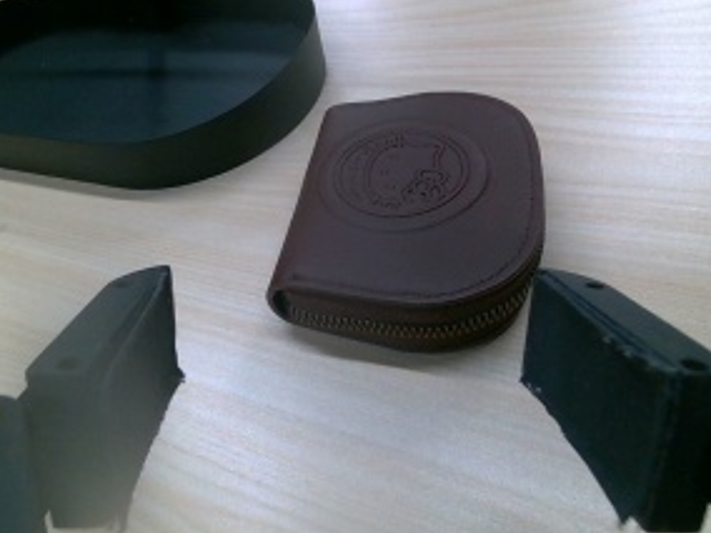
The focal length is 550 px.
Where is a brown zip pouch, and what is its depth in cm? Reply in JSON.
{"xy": [411, 251], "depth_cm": 17.1}
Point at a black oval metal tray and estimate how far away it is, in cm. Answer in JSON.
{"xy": [128, 83], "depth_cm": 33.2}
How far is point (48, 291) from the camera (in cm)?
23.7
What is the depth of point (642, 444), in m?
0.070
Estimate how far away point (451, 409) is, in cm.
16.5
